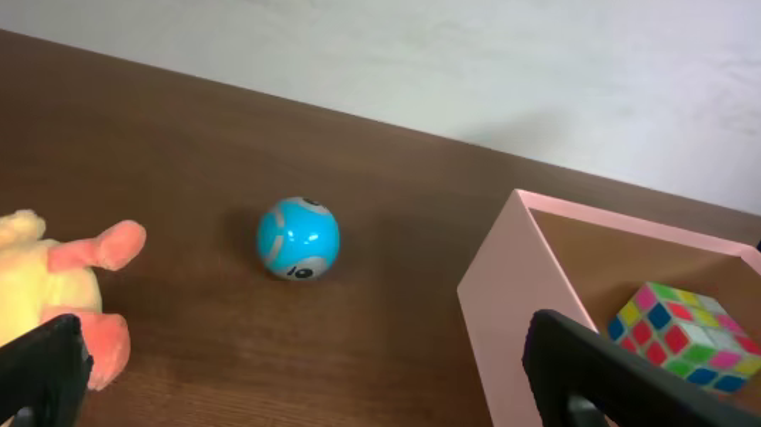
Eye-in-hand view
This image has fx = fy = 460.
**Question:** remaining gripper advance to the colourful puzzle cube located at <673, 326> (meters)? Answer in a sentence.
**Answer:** Along the tool axis, the colourful puzzle cube located at <673, 326> sits beyond the tool tip by 0.163 meters.

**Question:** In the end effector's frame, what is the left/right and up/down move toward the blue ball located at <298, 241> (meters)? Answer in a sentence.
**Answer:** In the end effector's frame, pointing the fingers straight at the blue ball located at <298, 241> calls for a shift of 0.008 meters left and 0.105 meters down.

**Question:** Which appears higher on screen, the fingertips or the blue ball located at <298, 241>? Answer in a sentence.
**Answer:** In the photo, the blue ball located at <298, 241> appears higher than the fingertips.

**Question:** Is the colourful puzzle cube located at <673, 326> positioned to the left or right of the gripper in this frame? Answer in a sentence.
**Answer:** With respect to the fingers, the colourful puzzle cube located at <673, 326> is located on the right.

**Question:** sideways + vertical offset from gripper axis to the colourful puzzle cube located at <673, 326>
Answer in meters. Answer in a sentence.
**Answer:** The alignment correction needed for the colourful puzzle cube located at <673, 326> in the end effector's frame is 0.247 meters right and 0.158 meters down.

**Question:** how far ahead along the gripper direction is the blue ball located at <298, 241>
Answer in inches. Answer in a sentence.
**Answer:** Counting only the direction the gripper points, the blue ball located at <298, 241> is ahead of the jaw tips by 7.4 inches.

